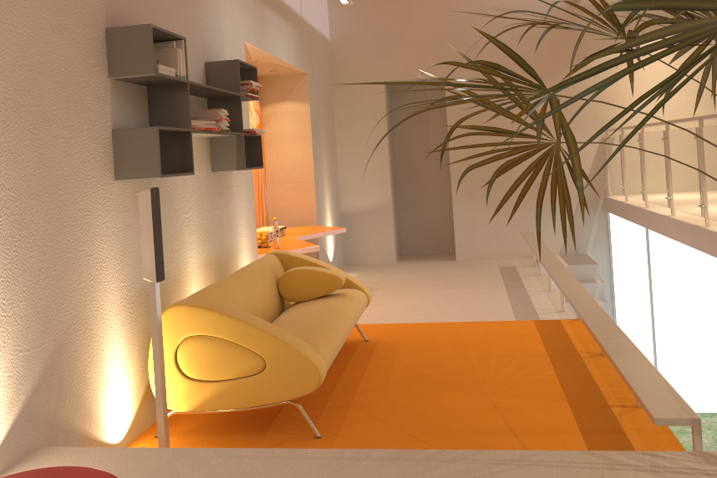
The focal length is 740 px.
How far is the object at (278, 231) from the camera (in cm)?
679.1
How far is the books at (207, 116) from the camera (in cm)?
484.6
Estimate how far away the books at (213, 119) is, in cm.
485.9
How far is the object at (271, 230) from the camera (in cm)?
786.3
